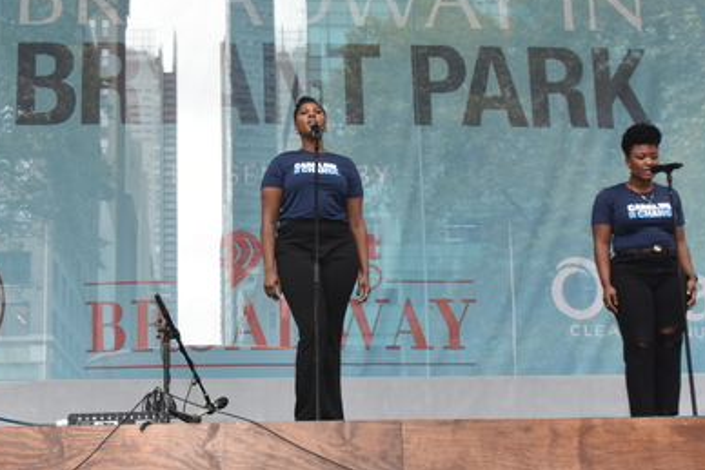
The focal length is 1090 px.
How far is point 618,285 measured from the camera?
163 inches

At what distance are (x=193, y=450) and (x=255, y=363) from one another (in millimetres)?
2412

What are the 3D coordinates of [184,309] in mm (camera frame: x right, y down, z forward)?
(-801, 355, 5161)

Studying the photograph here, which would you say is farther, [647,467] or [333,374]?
[333,374]

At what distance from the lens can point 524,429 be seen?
9.22 ft

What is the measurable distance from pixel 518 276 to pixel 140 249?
1839 millimetres

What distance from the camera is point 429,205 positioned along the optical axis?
5.43m

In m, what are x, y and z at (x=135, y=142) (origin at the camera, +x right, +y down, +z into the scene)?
(-1.07, -0.46, 5.34)

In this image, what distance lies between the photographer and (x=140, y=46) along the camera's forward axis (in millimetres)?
5496

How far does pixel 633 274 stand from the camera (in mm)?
4114

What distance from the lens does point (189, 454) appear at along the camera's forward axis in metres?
2.73

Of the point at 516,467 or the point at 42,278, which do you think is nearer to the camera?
the point at 516,467

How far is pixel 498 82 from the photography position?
223 inches

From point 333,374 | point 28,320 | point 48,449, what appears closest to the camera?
point 48,449

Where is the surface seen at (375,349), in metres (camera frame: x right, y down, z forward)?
(0.11, 0.55, 5.25)

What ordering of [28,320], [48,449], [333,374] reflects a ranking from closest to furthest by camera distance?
[48,449] → [333,374] → [28,320]

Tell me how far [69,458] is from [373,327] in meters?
2.72

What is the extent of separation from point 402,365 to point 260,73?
164cm

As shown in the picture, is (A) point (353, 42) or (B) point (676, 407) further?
(A) point (353, 42)

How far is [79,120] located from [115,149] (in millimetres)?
239

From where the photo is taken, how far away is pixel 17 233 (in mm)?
5134

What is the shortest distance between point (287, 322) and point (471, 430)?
2.50 metres

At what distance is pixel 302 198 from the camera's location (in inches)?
154
